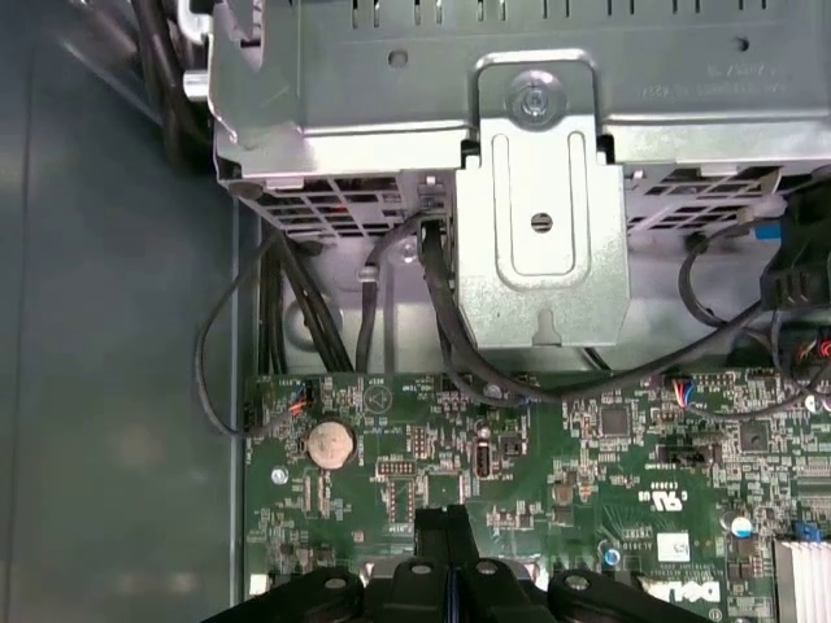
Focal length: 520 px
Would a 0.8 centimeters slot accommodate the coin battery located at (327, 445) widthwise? no
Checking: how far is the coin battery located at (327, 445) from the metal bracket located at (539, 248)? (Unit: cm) approx 12.8 centimeters
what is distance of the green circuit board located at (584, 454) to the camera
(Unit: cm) It's about 22.1 centimeters away.
